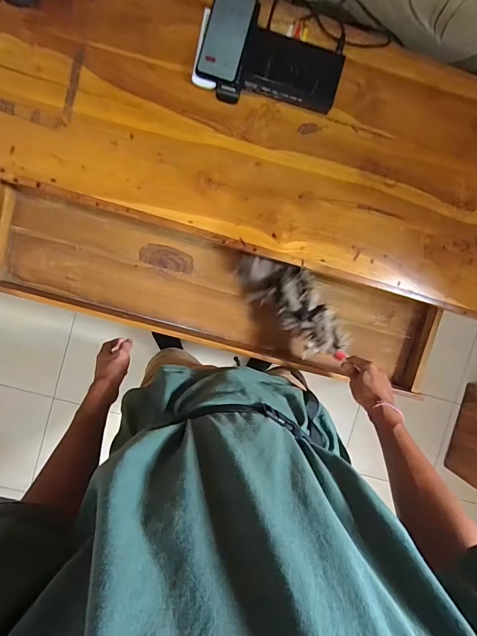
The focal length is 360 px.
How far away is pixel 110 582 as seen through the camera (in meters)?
0.20

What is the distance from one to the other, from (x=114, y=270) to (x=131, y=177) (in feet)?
0.75

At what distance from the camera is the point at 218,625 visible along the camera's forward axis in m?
0.19

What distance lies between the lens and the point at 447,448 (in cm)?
161.3

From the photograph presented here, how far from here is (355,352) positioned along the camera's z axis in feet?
2.93

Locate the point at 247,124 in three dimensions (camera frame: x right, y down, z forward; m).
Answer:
(0.016, -0.369, 0.694)

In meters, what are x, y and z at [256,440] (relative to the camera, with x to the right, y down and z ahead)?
(0.019, 0.125, 0.370)

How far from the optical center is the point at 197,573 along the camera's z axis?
0.22 meters

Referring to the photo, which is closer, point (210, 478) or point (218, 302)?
point (210, 478)

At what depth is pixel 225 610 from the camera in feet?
0.66

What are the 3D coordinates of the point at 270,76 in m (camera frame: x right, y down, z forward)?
(0.059, -0.442, 0.668)

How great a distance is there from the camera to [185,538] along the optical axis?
0.801ft

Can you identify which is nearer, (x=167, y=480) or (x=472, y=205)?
(x=167, y=480)

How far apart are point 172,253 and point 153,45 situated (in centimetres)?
39.0

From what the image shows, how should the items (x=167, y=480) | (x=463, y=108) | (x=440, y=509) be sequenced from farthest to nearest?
(x=463, y=108), (x=440, y=509), (x=167, y=480)

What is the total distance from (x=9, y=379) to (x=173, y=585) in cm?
177.9

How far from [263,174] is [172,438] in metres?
0.53

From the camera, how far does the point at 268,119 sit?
69.6cm

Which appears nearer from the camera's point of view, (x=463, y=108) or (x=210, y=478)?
(x=210, y=478)

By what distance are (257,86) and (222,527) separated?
2.335ft

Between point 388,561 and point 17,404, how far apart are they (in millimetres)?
1874

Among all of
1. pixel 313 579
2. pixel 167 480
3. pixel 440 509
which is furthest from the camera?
pixel 440 509

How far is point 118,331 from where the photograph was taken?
4.952ft
